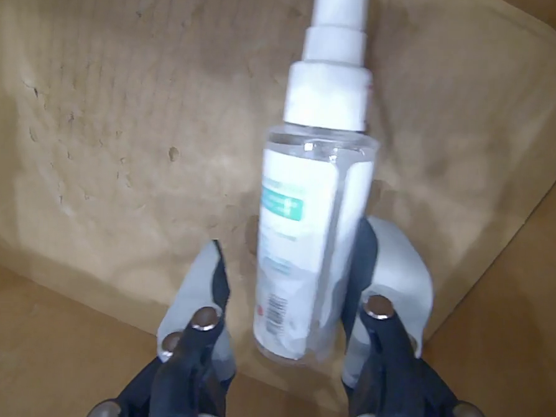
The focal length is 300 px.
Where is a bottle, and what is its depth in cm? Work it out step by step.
Position in the image: (318, 160)
Edges: (263, 152), (372, 176)
Size in pixels = sqrt((372 - 263)**2 + (176 - 152)**2) = 112 px
Actual size ~ 3.4 cm
Distance = focal length * actual size / size in pixels = 300 * 3.4 / 112 = 9.1 cm
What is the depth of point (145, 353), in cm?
18.3
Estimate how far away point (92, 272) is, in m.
0.178
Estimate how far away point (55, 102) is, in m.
0.138
